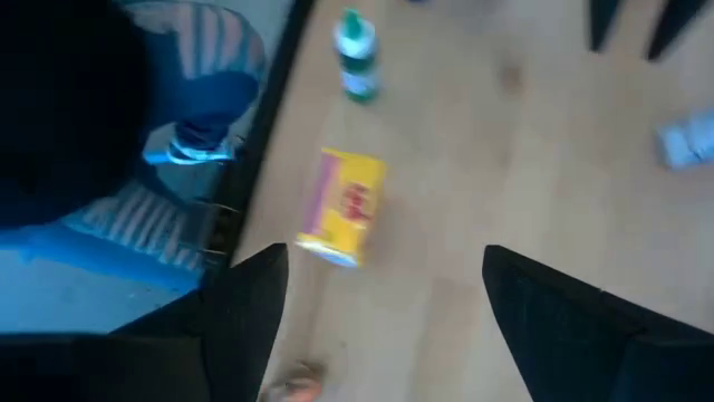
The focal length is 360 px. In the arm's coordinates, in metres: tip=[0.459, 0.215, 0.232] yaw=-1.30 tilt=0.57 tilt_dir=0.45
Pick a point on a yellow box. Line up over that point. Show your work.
Yellow box: at (344, 209)
Going straight down, the gripper lands at: (393, 269)
Offset right in the image ≈ -0.030 m
Offset up in the image ≈ 0.035 m
Image right, in the arm's axes = (cos(yaw), sin(yaw)) = (cos(-1.30), sin(-1.30)) = (0.267, -0.964)
Image up, in the arm's axes = (-sin(yaw), cos(yaw)) = (0.964, 0.267)
Move = offset right * image right + offset up * image up = -0.030 * (0.267, -0.964) + 0.035 * (0.964, 0.267) = (0.026, 0.038) m
Goal = tip + move = (0.459, 0.215) + (0.026, 0.038) = (0.485, 0.253) m
Length of the move = sqrt(0.026^2 + 0.038^2) = 0.046 m
Lined up before moving (within 0.02 m)? 0.046 >= 0.02, so no
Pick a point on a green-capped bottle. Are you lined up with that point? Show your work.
Green-capped bottle: at (355, 56)
Going straight down, the gripper lands at: (393, 269)
Offset right in the image ≈ -0.028 m
Offset up in the image ≈ 0.168 m
Image right, in the arm's axes = (cos(yaw), sin(yaw)) = (cos(-1.30), sin(-1.30)) = (0.267, -0.964)
Image up, in the arm's axes = (-sin(yaw), cos(yaw)) = (0.964, 0.267)
Move = offset right * image right + offset up * image up = -0.028 * (0.267, -0.964) + 0.168 * (0.964, 0.267) = (0.154, 0.072) m
Goal = tip + move = (0.459, 0.215) + (0.154, 0.072) = (0.613, 0.287) m
Length of the move = sqrt(0.154^2 + 0.072^2) = 0.170 m
Lined up (within 0.02 m)? 0.170 >= 0.02, so no
